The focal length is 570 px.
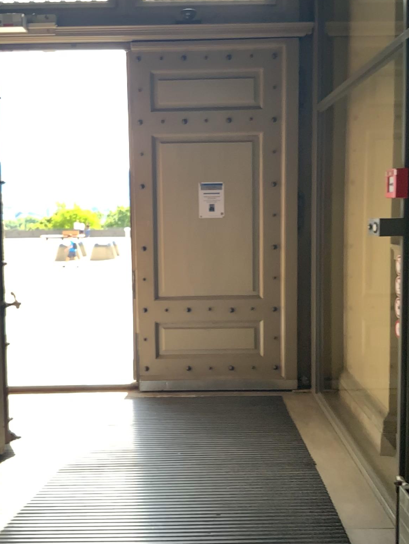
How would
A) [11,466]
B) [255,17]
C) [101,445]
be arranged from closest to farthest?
[11,466], [101,445], [255,17]

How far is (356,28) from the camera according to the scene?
13.0 feet

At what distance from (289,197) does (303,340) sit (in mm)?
1187

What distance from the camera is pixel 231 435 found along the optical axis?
12.8ft

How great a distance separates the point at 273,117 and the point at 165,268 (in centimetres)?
154

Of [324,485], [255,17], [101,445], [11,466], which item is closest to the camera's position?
[324,485]

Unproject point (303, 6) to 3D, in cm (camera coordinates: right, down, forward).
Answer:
(78, -211, 446)

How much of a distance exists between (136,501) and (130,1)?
3.70 meters

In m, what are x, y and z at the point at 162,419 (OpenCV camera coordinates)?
(-0.31, 1.08, 4.20)

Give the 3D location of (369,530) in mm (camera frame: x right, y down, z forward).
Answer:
(784, 1231, 2765)

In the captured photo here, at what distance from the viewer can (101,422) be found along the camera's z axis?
415 centimetres

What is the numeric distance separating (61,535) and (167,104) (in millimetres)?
3256

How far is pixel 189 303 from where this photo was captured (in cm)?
481

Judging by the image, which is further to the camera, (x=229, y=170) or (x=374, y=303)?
(x=229, y=170)

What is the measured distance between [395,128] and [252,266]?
209 centimetres

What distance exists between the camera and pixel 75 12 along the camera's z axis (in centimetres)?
448

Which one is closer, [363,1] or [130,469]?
[130,469]

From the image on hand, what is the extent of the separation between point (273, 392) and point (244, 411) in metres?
0.48

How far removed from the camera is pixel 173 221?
15.5 feet

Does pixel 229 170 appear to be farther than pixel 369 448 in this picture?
Yes

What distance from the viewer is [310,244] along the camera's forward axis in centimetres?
465

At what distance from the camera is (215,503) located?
301 cm

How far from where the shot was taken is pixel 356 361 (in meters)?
4.25
